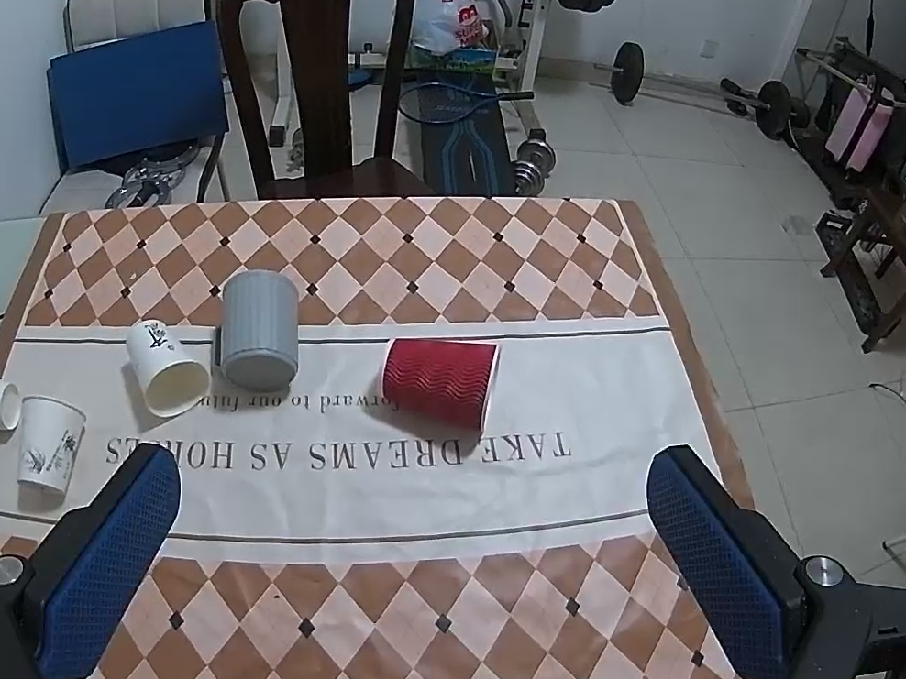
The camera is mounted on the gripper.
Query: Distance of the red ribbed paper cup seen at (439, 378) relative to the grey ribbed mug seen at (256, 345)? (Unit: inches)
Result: About 6.0in
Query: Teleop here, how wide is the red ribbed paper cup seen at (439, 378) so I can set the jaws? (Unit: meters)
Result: About 0.087m
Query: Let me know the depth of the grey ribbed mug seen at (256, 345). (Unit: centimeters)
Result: About 45.1cm
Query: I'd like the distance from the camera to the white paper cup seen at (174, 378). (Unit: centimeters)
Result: About 45.6cm
